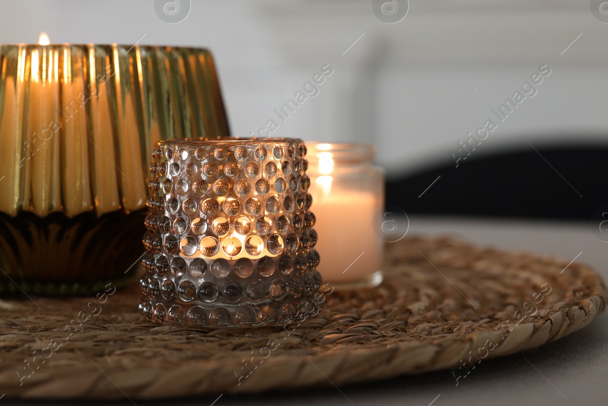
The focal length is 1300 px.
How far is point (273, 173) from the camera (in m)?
0.639
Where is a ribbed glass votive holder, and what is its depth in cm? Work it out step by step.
Location: (230, 235)
Edges: (230, 139), (230, 326)
Apparent size = 326 - 139 = 187 px
Physical size ≈ 9.0 cm
Depth = focal length × physical size / apparent size = 1300 × 9.0 / 187 = 62.6 cm
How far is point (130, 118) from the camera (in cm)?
68.3
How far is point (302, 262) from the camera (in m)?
0.645
